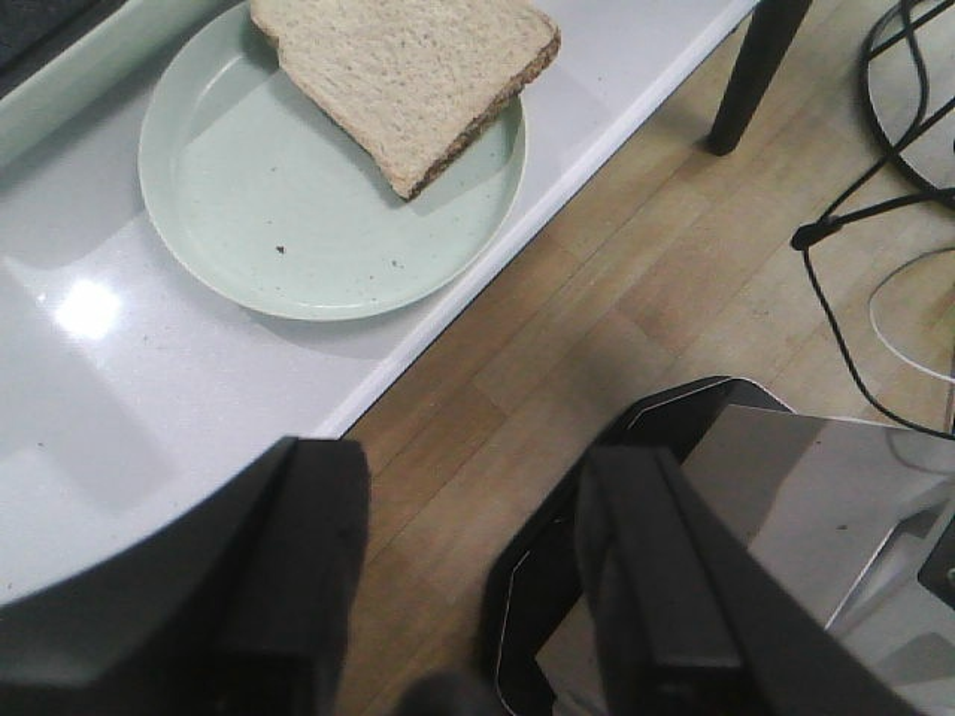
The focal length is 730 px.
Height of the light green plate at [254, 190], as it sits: 1.7 centimetres
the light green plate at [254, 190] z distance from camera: 36.1 centimetres
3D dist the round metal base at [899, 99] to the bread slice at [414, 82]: 116.6 centimetres
